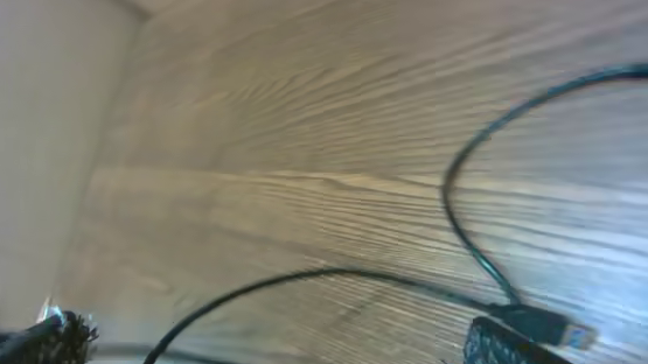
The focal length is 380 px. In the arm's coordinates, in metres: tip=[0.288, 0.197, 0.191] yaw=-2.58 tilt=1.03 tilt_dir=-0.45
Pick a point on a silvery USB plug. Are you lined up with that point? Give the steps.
Silvery USB plug: pixel (569, 333)
Where the gripper would land if lowered straight down: (497, 343)
Error right in the picture: about 0.038 m
Error up in the picture: about 0.004 m
Picture right, in the arm's axes = (cos(yaw), sin(yaw)) = (cos(-2.58), sin(-2.58)) = (-0.846, -0.533)
Picture up, in the arm's axes = (-sin(yaw), cos(yaw)) = (0.533, -0.846)
Move = error right * picture right + error up * picture up = 0.038 * (-0.846, -0.533) + 0.004 * (0.533, -0.846) = (-0.030, -0.024) m
Goal = tip + move = (0.288, 0.197) + (-0.030, -0.024) = (0.258, 0.173) m
Distance to move = sqrt((-0.030)^2 + (-0.024)^2) = 0.038 m
Lined up (within 0.02 m)? 0.038 >= 0.02, so no
